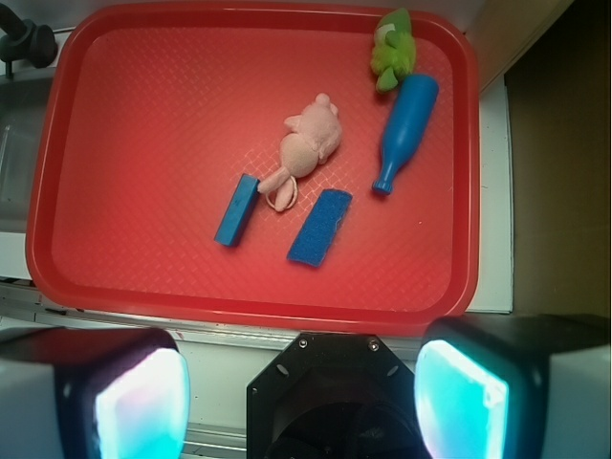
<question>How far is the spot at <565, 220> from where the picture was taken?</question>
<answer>22.0 centimeters</answer>
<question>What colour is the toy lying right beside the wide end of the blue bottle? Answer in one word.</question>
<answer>Green</answer>
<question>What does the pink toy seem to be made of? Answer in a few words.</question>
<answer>Soft, fuzzy fabric</answer>
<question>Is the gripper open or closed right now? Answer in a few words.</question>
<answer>It is open</answer>
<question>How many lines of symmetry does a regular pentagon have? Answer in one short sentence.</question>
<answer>A regular pentagon has five lines of symmetry.</answer>
